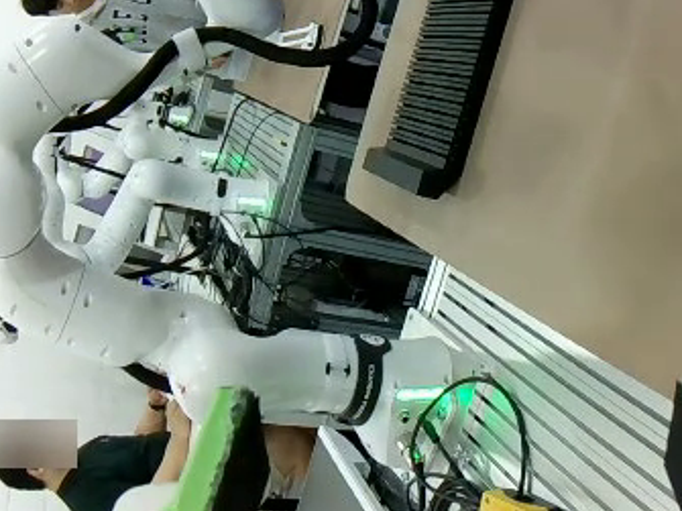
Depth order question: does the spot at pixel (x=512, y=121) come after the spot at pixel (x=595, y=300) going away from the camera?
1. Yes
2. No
1
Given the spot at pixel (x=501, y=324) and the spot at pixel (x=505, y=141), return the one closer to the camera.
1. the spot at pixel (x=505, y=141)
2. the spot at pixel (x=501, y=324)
1
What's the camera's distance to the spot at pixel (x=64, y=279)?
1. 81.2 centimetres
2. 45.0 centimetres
1
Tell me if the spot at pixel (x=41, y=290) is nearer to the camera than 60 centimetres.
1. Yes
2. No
2
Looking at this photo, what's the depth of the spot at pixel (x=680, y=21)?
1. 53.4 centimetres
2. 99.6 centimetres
1
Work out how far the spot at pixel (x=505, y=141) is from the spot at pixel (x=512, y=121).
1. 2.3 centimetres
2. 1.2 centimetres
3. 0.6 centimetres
1
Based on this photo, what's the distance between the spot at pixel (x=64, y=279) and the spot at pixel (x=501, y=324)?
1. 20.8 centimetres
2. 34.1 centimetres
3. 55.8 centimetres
3
